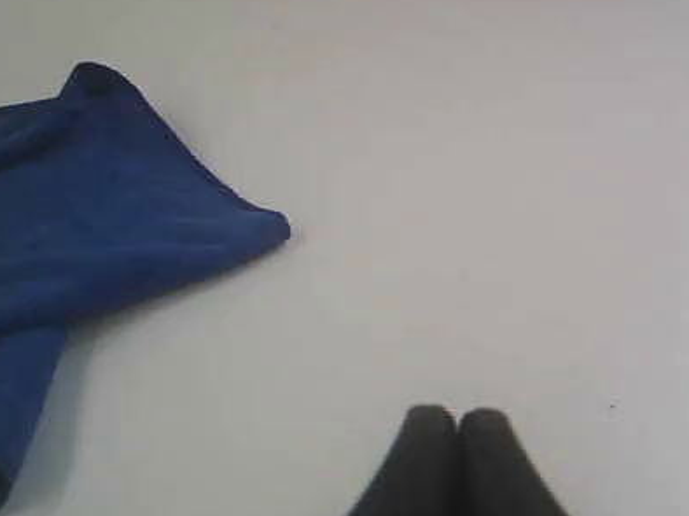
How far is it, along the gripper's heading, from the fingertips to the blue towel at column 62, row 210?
Approx. 28.7 cm.

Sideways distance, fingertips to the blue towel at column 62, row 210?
Left: 18.0 cm.

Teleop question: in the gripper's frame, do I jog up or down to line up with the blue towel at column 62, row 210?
Down.

